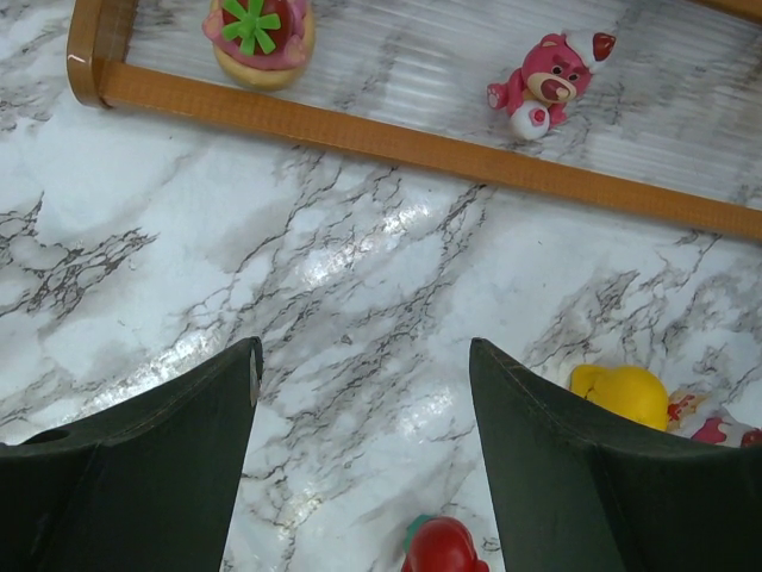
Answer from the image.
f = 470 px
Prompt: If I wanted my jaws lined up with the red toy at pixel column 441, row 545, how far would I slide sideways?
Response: Maybe 3.4 centimeters to the right.

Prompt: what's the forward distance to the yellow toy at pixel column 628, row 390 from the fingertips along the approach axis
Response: That'd be 4.2 centimeters.

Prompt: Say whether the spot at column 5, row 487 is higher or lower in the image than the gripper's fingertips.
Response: The spot at column 5, row 487 is lower in the image.

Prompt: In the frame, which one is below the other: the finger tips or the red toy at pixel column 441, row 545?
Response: In the frame, the red toy at pixel column 441, row 545 is below the finger tips.

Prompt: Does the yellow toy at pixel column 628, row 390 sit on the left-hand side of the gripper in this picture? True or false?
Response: False.

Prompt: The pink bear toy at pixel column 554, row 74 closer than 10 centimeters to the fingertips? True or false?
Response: False.

